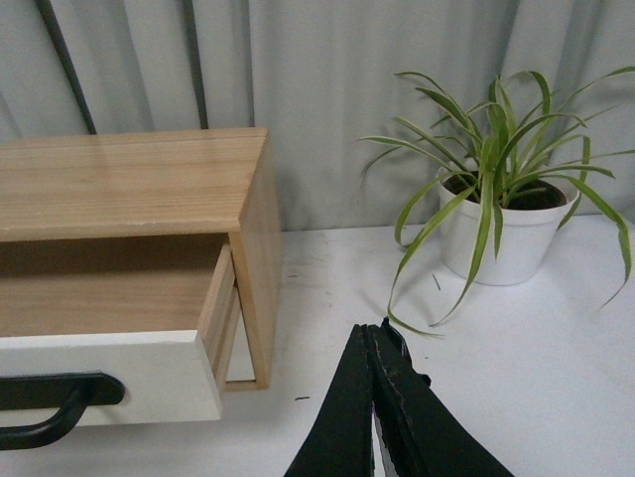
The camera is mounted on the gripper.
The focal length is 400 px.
In terms of distance to the camera, between pixel (457, 281) and the potted plant at (496, 213) the larger belongs to pixel (457, 281).
The distance separating the potted plant at (496, 213) and pixel (556, 307) is roughly 17cm.
In camera coordinates, pixel (285, 260) has a depth of 65cm.
Pixel (285, 260) and pixel (81, 220) are 36cm apart.
